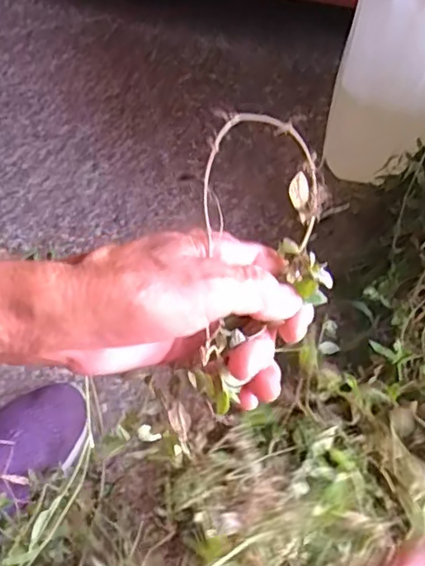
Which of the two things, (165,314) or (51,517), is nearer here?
(165,314)

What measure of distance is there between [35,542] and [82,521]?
71mm

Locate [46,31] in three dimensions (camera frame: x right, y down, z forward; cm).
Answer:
(-30.6, -46.4, 106.1)

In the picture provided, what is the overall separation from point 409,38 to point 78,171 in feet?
1.583

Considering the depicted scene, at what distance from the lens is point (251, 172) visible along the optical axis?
89.9 cm

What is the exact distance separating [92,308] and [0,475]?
386 millimetres

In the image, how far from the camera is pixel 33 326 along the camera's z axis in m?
0.236

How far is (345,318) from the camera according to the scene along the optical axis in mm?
769

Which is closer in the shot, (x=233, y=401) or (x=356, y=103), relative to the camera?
(x=233, y=401)

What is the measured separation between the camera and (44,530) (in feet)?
1.853

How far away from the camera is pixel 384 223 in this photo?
77.5 centimetres

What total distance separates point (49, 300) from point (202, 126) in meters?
0.771

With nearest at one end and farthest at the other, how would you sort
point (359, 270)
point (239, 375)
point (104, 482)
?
1. point (239, 375)
2. point (104, 482)
3. point (359, 270)

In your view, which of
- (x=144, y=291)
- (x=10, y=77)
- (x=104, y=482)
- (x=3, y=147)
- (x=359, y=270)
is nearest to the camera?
(x=144, y=291)

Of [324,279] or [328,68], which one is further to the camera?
[328,68]

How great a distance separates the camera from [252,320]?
28.8 centimetres

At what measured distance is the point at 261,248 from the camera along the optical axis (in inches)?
11.50

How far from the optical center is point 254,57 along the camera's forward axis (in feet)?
3.392

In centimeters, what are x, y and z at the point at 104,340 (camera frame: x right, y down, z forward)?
(-4.5, 2.4, 24.7)

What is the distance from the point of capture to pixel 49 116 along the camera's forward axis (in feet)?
3.099

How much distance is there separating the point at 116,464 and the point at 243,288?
0.454 meters

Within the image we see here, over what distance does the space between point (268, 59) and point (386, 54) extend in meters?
0.349

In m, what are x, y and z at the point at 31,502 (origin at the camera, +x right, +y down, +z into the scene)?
(-0.171, 0.207, 0.563)
